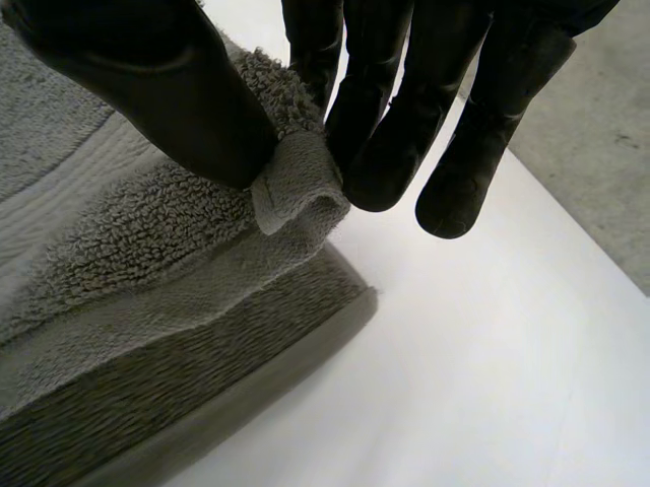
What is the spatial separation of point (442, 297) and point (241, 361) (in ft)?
0.570

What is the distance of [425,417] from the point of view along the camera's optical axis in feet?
0.809

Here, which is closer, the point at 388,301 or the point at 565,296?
the point at 388,301

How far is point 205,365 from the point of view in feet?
0.616

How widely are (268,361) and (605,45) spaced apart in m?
0.547

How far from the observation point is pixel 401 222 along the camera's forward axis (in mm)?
327

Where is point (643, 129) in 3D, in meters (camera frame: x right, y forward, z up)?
(0.393, 0.484, 0.136)

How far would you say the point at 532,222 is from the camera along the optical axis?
477 millimetres

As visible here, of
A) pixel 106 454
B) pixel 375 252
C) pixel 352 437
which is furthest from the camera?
pixel 375 252

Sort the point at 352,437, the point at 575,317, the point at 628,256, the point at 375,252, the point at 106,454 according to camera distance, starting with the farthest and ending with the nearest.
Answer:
the point at 628,256 > the point at 575,317 > the point at 375,252 > the point at 352,437 > the point at 106,454

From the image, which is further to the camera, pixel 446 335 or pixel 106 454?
pixel 446 335

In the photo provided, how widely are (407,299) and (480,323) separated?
7.8 cm

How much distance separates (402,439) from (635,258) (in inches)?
19.44

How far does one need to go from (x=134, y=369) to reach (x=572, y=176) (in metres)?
0.587

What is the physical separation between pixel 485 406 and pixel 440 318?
6.7cm

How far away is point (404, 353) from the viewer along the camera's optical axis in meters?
0.261

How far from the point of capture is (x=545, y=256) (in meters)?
0.445

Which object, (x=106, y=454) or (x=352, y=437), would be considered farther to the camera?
(x=352, y=437)

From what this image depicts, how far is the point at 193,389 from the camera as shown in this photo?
0.180 m

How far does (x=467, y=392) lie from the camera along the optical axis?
27.6 cm

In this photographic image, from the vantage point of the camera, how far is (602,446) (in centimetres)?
32.4

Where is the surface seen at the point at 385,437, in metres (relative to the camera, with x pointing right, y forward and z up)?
(0.036, 0.224, -0.111)

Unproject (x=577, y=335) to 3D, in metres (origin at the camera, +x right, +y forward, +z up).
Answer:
(0.250, 0.388, -0.093)
